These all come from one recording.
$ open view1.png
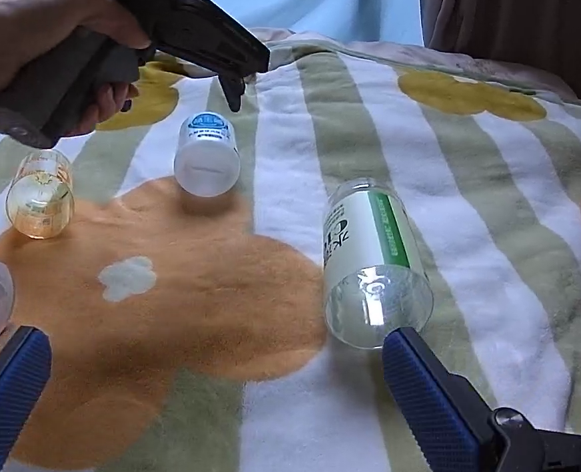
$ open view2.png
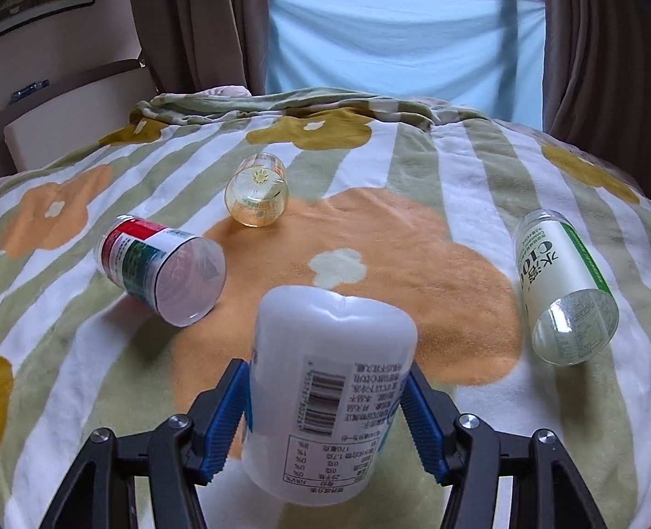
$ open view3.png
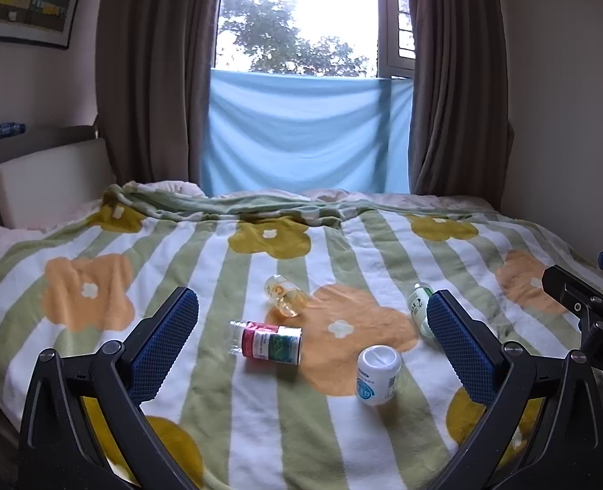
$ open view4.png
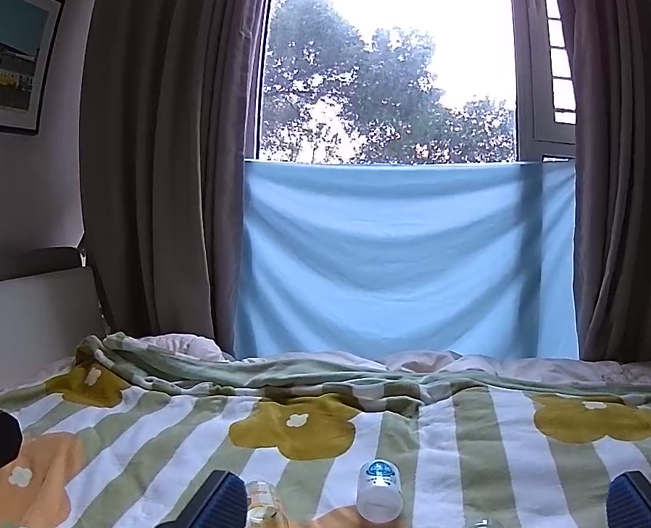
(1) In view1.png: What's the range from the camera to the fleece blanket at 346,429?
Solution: approximately 7.5 inches
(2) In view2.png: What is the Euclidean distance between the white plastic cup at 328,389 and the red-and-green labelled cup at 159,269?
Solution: approximately 5.0 inches
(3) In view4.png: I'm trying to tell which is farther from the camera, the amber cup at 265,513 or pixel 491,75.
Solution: pixel 491,75
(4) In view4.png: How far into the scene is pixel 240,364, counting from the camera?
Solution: approximately 39.7 inches
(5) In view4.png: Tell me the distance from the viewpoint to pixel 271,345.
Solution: approximately 55.3 inches
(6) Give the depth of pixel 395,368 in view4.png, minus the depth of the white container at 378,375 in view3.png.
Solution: 28.0 inches
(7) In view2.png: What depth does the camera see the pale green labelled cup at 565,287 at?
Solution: approximately 4.5 inches
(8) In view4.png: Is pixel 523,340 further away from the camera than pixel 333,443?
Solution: yes
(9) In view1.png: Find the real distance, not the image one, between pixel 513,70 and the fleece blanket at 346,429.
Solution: approximately 38.6 inches
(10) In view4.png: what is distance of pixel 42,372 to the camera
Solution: approximately 37.8 inches
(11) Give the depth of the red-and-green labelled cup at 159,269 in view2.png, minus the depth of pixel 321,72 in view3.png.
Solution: -43.8 inches
